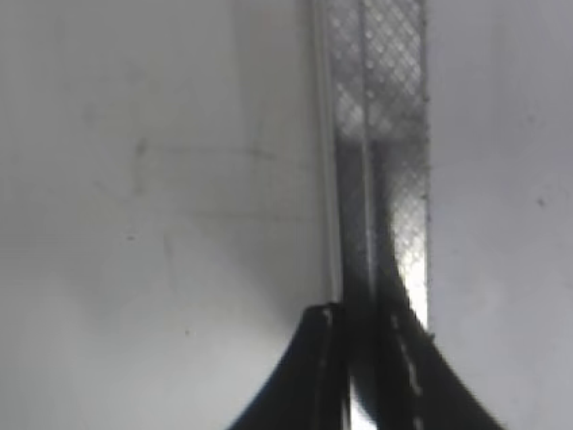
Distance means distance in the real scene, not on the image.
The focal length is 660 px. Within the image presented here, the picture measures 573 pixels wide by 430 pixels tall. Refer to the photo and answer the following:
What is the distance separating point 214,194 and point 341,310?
1.18 inches

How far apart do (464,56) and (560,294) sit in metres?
0.05

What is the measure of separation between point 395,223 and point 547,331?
0.133ft

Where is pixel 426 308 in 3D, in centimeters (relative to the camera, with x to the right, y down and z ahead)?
(2.5, 1.7, 12.0)

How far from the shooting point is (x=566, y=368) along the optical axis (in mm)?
132

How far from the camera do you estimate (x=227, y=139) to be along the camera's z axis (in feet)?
0.37

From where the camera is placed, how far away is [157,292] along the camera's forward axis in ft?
0.40

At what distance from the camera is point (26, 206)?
0.12m

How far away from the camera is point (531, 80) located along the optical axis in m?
0.11

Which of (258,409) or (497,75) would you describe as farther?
(497,75)

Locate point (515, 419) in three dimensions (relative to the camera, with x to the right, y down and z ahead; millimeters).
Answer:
(46, 41, 135)

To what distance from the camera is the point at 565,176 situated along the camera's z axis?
0.384 ft

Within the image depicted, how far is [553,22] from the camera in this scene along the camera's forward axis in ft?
0.35

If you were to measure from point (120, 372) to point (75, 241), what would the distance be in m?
0.03

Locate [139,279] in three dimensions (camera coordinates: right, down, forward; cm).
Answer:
(-2.6, 1.1, 12.1)

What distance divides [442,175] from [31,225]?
0.07 m

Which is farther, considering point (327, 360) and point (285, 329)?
point (285, 329)

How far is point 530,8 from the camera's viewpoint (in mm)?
107

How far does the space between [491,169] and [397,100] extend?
0.071 feet

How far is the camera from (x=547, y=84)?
112 mm

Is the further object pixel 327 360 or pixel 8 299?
pixel 8 299
